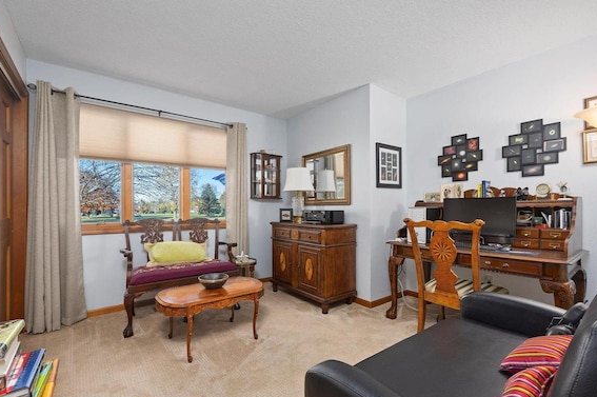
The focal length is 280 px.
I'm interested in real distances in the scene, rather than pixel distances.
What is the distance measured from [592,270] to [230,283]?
125 inches

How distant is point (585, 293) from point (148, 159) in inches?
180

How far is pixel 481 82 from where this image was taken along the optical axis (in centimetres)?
310

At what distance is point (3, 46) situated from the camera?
186 centimetres

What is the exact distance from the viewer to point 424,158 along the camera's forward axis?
3556mm

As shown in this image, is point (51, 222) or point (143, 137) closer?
point (51, 222)

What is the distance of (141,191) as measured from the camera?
3.31 meters

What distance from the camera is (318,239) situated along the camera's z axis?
3.13 m

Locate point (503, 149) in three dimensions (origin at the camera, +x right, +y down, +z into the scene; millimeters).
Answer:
(2097, -501, 2913)

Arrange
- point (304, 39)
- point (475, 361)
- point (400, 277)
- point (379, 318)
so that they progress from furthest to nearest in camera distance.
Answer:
point (400, 277), point (379, 318), point (304, 39), point (475, 361)

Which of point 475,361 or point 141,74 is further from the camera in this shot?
point 141,74

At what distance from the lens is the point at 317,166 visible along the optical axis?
3.96m

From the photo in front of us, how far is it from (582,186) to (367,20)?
2334mm

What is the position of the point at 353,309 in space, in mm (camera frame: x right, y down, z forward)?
(624, 1274, 3144)

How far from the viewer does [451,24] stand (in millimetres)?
2262

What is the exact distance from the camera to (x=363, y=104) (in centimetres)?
337

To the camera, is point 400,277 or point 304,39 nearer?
point 304,39

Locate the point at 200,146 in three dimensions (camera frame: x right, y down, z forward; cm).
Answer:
(-132, -69, 368)

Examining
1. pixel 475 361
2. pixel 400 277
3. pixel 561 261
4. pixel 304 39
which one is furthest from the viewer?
pixel 400 277

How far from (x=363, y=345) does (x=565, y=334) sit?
1.45 m

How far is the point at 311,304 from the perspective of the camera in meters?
3.27

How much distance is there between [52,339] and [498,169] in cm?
457

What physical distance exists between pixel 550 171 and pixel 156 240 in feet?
13.5
